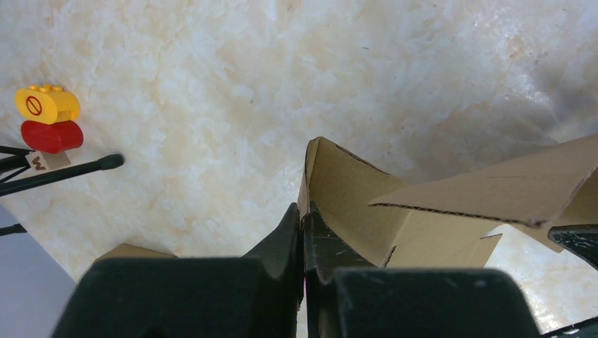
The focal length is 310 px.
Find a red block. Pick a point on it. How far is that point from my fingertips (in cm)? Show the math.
Where the fingertips would meet: pixel (304, 208), depth ≈ 14.9 cm
Red block: pixel (51, 136), depth ≈ 37.7 cm
Forward = object depth − fingertip depth = 37.7 − 14.9 = 22.8 cm
Right of the fingertips ≈ -31.6 cm
Down from the fingertips ≈ -6.0 cm
Total distance = √(forward² + right² + down²) = √(22.8² + (-31.6)² + (-6.0)²) = 39.4 cm
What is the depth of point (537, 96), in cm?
26.4
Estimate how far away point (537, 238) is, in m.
0.30
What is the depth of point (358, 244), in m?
0.17
